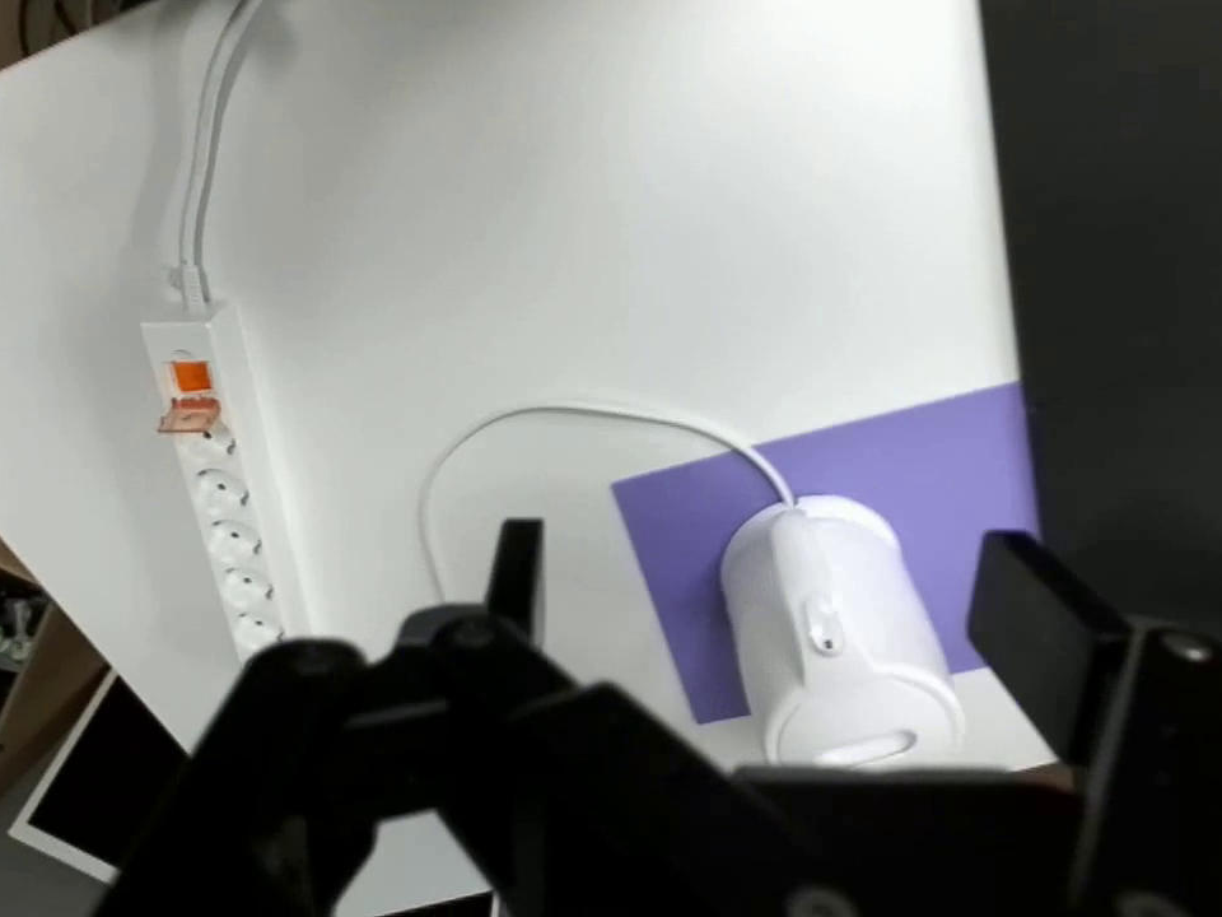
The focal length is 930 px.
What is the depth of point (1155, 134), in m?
0.56
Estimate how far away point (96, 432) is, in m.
0.67
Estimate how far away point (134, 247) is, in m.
0.60
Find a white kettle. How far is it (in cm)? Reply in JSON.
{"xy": [845, 673], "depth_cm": 54.5}
